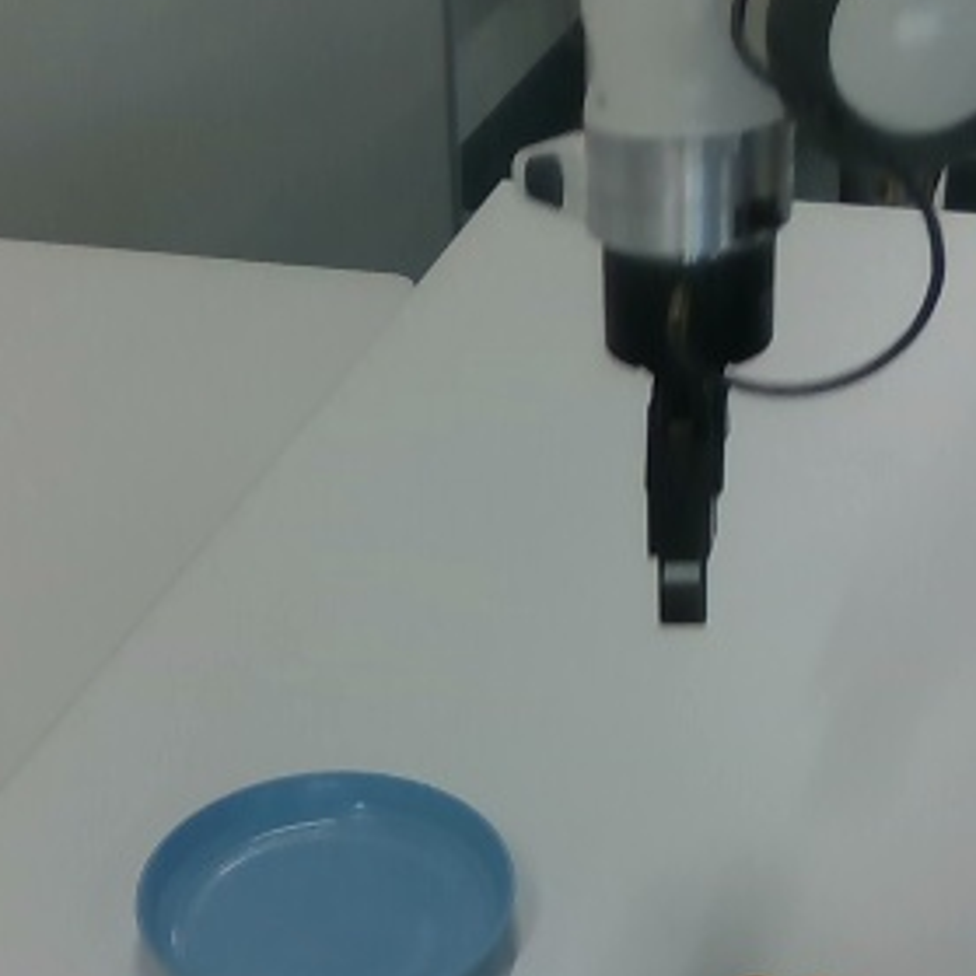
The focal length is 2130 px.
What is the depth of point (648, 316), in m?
0.91
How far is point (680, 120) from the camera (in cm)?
85.8
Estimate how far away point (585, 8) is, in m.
0.86
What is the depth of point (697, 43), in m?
0.84
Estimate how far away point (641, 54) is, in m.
0.85
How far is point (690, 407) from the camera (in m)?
0.93
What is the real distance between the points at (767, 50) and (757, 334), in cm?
12.0
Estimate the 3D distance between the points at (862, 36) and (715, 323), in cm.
17.7
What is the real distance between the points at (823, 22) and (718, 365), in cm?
18.9
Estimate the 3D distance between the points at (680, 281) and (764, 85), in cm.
9.3
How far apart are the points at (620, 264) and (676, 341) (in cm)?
4.2
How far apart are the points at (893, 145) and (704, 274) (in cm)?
13.7
